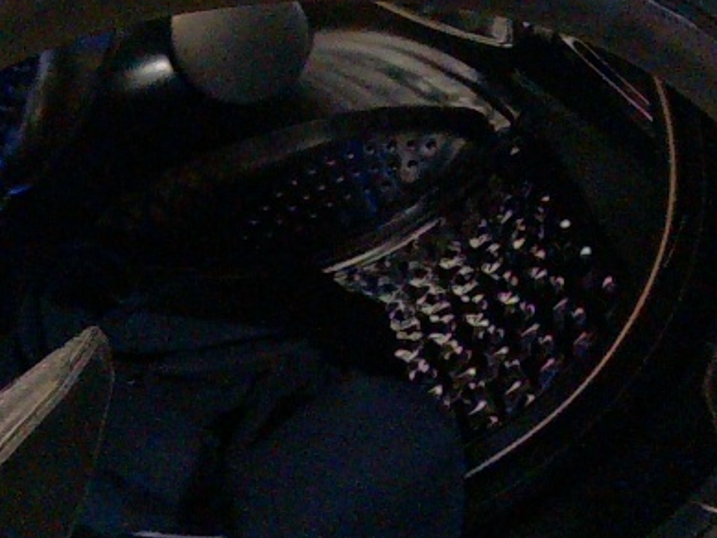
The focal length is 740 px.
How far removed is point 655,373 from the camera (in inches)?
14.22

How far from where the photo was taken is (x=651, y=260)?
1.162 ft

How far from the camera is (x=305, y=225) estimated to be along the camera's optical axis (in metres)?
0.685

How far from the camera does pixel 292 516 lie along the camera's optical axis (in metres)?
0.404

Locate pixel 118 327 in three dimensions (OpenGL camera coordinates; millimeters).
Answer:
(-159, -38, -485)

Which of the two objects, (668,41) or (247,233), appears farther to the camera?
(247,233)

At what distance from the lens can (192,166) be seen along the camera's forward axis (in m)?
0.628

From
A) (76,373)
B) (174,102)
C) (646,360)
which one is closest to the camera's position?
(76,373)

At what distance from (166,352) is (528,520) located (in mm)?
240

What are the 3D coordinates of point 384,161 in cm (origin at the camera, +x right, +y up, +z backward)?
(2.3, 9.9, -67.3)

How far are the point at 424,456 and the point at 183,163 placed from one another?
1.113 feet

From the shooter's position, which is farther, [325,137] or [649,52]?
[325,137]

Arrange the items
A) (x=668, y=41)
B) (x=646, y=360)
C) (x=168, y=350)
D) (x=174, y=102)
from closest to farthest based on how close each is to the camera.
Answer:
(x=668, y=41), (x=646, y=360), (x=168, y=350), (x=174, y=102)

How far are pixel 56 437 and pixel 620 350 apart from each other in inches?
13.36

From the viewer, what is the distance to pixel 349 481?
417 millimetres

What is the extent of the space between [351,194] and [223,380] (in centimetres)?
26.4

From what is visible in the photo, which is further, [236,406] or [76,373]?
[236,406]

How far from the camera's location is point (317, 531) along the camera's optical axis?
1.305ft

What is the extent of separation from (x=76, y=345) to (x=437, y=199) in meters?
0.608

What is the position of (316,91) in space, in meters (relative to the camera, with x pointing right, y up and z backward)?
(-0.039, 0.165, -0.673)

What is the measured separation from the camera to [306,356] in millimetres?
504

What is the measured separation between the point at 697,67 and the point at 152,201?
52.2cm

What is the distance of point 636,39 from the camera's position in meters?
0.165
